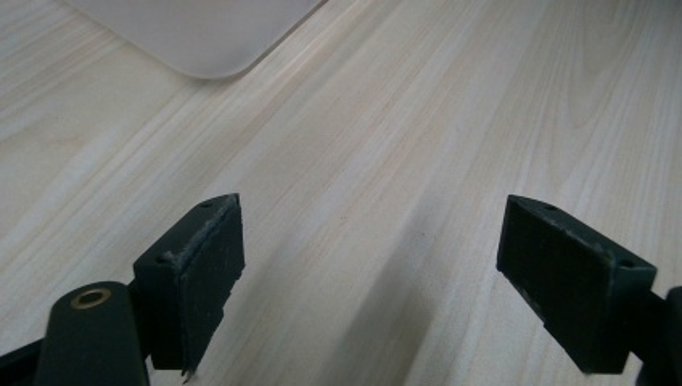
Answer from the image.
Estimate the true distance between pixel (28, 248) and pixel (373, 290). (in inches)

4.6 inches.

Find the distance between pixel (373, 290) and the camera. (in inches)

4.9 inches.

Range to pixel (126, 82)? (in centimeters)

14.6 centimeters.

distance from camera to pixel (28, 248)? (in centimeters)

11.4 centimeters.

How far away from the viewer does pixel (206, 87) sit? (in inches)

5.9 inches.

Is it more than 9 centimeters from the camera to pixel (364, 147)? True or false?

True.

